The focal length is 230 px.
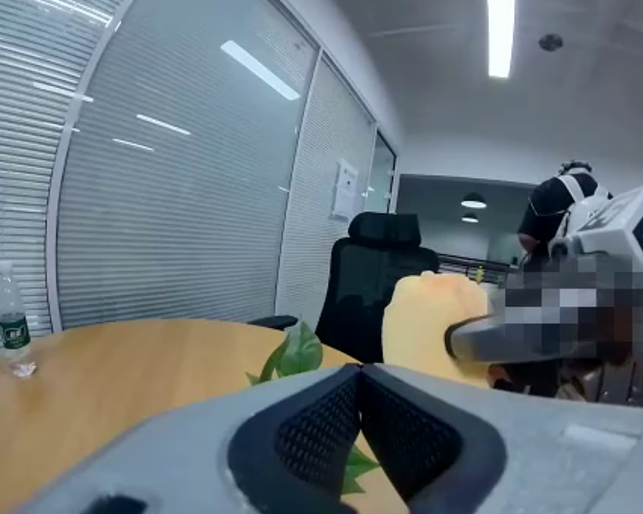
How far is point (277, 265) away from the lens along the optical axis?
1.436m

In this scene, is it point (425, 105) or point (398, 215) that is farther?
point (425, 105)

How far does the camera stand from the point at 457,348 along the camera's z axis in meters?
0.121

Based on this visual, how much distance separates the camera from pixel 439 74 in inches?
89.63

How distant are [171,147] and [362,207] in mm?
1797

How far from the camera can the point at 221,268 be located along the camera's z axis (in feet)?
3.649

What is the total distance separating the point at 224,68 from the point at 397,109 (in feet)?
8.574

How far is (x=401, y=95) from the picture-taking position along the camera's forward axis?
2761 mm

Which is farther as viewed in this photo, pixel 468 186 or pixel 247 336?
pixel 468 186

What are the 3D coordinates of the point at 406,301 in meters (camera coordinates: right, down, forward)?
(0.062, 0.034, 0.159)

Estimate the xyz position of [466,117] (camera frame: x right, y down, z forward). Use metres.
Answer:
(1.997, -2.027, 2.520)

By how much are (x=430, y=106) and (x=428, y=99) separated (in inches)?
5.14

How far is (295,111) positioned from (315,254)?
100.7cm

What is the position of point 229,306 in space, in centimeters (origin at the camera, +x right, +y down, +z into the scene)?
(-48.7, 25.6, 117.4)

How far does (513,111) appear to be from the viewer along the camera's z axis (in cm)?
211.6

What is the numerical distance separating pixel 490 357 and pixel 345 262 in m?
0.987

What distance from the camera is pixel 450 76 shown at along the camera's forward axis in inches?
87.59

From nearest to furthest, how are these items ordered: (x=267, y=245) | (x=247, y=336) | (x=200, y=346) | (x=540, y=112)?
(x=200, y=346) < (x=247, y=336) < (x=267, y=245) < (x=540, y=112)

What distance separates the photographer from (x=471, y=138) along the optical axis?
2.529 metres

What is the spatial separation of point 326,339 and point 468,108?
11.652ft

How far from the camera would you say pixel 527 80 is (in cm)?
166.9

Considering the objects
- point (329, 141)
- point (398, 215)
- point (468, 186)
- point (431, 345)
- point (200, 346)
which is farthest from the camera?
point (468, 186)

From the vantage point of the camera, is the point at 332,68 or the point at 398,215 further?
the point at 332,68
